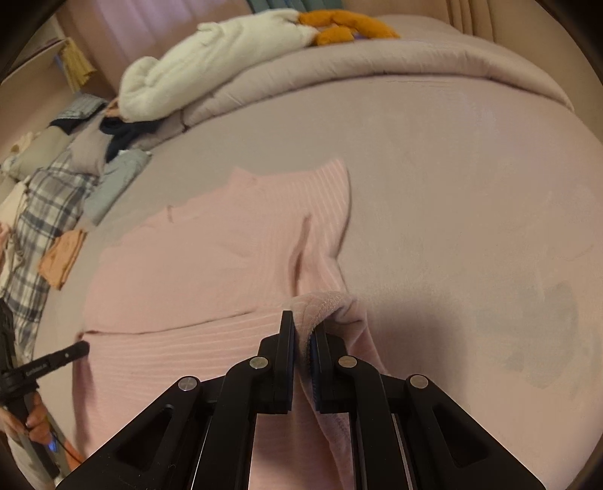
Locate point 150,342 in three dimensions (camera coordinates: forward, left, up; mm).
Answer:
(179, 145, -80)

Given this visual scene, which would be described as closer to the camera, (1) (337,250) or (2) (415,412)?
(2) (415,412)

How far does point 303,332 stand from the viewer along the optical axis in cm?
10.4

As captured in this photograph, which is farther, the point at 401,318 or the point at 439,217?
the point at 439,217

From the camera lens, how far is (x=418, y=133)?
224 mm

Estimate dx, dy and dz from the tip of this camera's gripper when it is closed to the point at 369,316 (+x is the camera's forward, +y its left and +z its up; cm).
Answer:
(1.5, -4.3, -0.1)

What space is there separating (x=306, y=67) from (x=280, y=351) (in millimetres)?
504

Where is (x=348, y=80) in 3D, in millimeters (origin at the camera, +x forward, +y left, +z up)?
(368, -97, 369)

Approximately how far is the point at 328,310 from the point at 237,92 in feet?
1.719

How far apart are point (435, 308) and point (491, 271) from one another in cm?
5.6

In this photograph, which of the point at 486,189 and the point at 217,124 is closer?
the point at 486,189

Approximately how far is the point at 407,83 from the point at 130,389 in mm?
607

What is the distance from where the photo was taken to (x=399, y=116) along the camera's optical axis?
25.3cm

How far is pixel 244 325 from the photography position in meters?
0.160

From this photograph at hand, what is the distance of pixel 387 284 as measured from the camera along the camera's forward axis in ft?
0.495

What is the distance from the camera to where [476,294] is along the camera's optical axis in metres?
0.125

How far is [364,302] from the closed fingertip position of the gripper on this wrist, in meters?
0.046

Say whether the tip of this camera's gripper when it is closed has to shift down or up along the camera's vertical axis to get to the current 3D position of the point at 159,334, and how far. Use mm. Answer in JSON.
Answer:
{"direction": "down", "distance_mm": 35}

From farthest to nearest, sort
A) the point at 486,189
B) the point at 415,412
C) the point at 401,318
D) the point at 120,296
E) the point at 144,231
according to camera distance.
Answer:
the point at 144,231, the point at 120,296, the point at 486,189, the point at 401,318, the point at 415,412

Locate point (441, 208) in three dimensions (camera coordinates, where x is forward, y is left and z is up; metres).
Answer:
(0.167, -0.117, 0.043)

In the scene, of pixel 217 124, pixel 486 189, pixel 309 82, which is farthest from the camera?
pixel 217 124

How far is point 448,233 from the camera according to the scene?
15.4 cm

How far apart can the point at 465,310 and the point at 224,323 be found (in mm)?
173

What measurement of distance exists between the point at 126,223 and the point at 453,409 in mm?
477

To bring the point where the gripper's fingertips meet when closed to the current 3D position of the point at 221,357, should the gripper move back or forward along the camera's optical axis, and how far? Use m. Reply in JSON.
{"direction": "forward", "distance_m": 0.024}

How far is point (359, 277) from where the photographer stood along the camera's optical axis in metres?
0.160

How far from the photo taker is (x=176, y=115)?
1.529 ft
